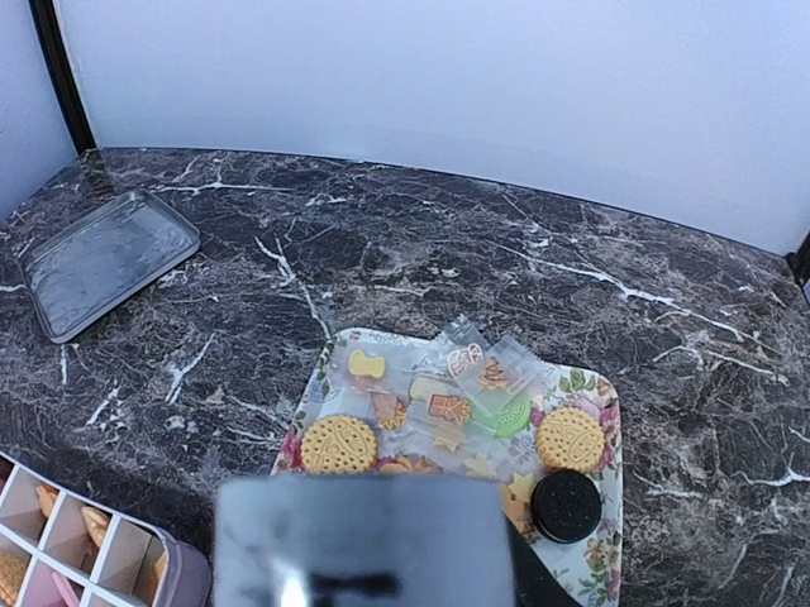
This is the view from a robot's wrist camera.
how far till the fingertips are even with the shallow metal lid
Tell me briefly. -> Close to 31.0 cm.
How far does the hand need to go straight ahead to be even with the flower-patterned tray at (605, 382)? Tell me briefly. -> 17.0 cm from the fingertips.
To grab the shallow metal lid, do I steer left or right? Tell me briefly. -> Left, no doubt.
State whether the flower-patterned tray appears left or right of the gripper. Tell me briefly. -> Right!
